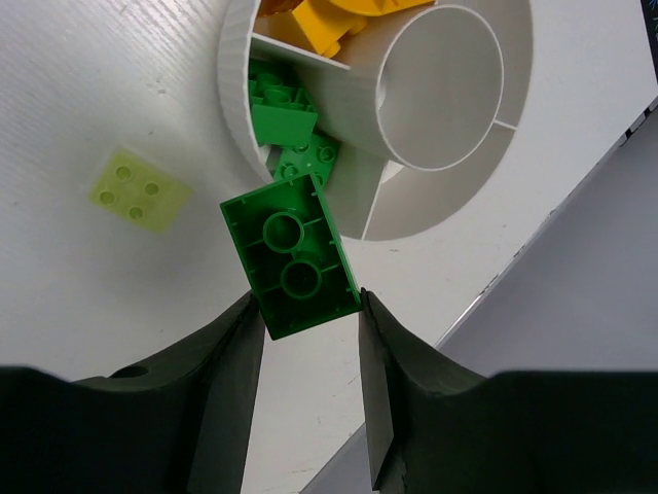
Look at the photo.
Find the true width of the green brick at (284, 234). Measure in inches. 1.2
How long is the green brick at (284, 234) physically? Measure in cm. 4.7
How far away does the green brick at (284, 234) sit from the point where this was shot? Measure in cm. 12.7
